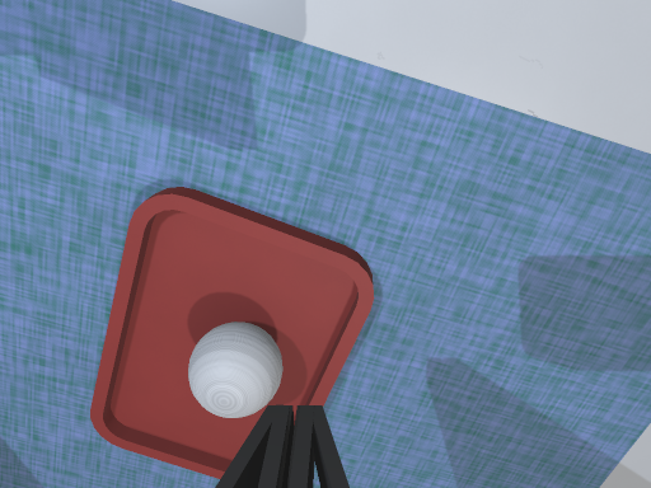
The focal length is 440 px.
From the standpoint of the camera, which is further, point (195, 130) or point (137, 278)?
point (137, 278)

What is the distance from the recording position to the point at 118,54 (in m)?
0.178

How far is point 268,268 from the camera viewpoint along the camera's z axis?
208mm

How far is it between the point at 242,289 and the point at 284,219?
0.135 feet

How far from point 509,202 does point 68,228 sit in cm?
20.2

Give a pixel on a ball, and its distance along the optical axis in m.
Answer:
[235,370], 0.185 m

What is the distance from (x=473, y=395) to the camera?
234 millimetres

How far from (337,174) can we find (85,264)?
0.131m

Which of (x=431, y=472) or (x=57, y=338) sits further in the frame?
(x=431, y=472)

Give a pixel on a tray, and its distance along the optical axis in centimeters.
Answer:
(209, 290), 21.5 centimeters

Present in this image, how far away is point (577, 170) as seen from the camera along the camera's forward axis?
18.5 centimetres

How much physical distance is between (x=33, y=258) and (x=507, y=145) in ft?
0.742

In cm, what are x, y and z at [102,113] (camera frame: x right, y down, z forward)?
(-9.4, -5.5, 18.8)

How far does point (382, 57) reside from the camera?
17.3 centimetres

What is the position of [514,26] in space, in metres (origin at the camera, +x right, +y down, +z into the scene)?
(0.071, -0.082, 0.166)

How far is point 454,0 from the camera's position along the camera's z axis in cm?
16.4

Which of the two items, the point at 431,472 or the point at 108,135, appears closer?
the point at 108,135

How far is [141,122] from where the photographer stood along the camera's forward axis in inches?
7.40

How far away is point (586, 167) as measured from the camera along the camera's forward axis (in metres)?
0.184
